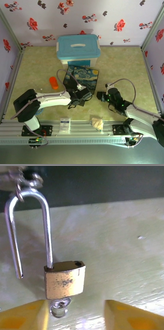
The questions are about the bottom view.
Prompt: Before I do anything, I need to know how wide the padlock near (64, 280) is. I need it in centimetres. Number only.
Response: 3

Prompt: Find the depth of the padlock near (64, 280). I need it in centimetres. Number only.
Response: 11

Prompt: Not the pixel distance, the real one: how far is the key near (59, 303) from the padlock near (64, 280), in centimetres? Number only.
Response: 3

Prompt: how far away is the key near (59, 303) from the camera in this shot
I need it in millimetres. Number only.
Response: 133

